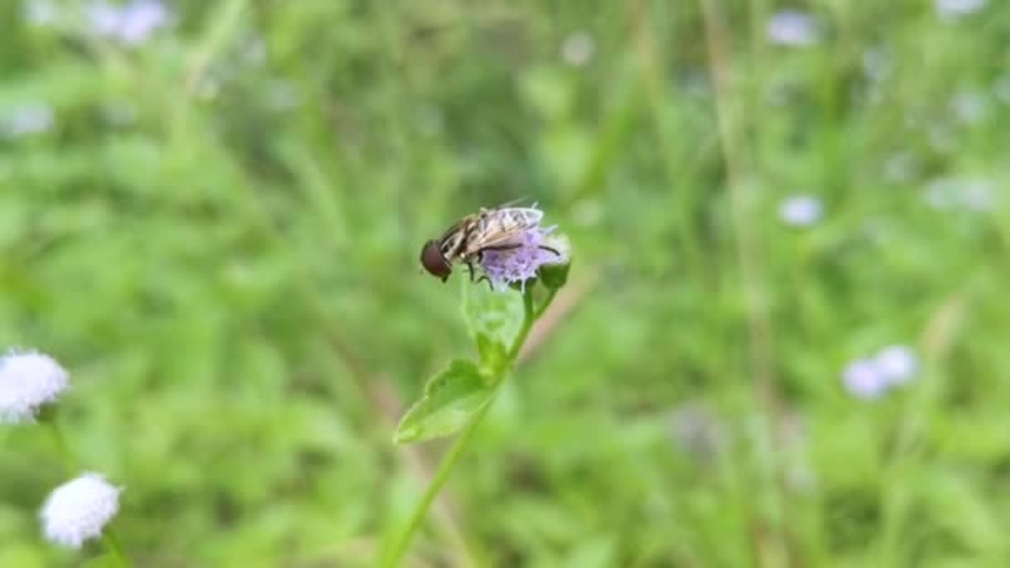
**Question:** Is the purple flower located at (522, 258) less than 110 mm away from where the picture was taken? Yes or no?
**Answer:** No

**Question:** Let me know the depth of the green leaf located at (446, 404). Use a full sentence.
**Answer:** Relative to the camera, the green leaf located at (446, 404) sits at a depth of 158 mm.

**Question:** Taking 400 mm as the threshold, is the fly on flower located at (487, 241) beyond it from the camera? Yes or no?
**Answer:** No

**Question:** What's the z-distance of the white fluffy flower located at (78, 510) from the camera? Use a full sentence.
**Answer:** The white fluffy flower located at (78, 510) appears at a camera distance of 165 mm.

**Question:** What's the range from the camera to pixel (45, 379)? Tell me briefly.
**Answer:** Pixel (45, 379) lies at roughly 170 mm from the camera.

**Question:** From where this photo was taken, how far away is pixel (55, 379)? Tell me briefly.
**Answer:** Pixel (55, 379) lies at roughly 170 mm from the camera.

